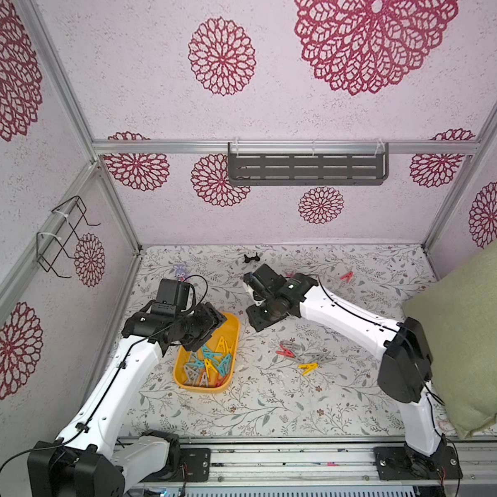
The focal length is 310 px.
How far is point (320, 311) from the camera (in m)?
0.59
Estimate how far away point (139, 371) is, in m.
0.49
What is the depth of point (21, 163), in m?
0.70
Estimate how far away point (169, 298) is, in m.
0.60
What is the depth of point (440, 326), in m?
0.84
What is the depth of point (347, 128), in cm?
93.3
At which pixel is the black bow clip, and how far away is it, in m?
(256, 258), 1.199 m
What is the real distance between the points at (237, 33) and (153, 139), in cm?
37.8
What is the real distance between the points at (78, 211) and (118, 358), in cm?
56.3
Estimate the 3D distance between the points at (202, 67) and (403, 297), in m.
0.94
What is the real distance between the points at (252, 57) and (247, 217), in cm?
52.3
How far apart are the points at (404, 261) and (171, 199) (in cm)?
91.0
